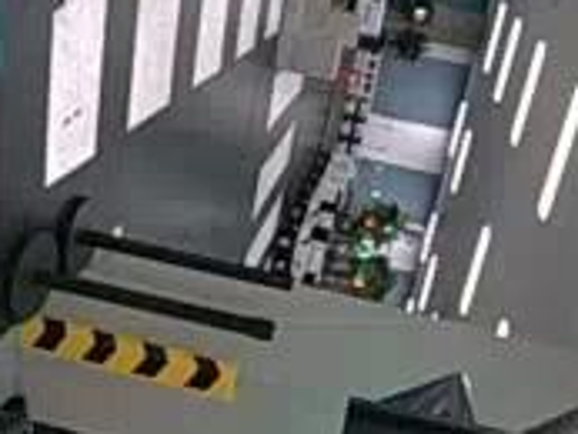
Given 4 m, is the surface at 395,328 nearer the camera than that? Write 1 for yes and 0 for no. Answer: 1
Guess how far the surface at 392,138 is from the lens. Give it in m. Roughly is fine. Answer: 15.27 m
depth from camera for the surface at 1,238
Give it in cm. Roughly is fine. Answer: 232 cm
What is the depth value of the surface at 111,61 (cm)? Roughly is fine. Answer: 286 cm
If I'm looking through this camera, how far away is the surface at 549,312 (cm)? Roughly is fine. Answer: 558 cm
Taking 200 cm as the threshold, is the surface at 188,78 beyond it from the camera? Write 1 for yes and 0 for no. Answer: 1
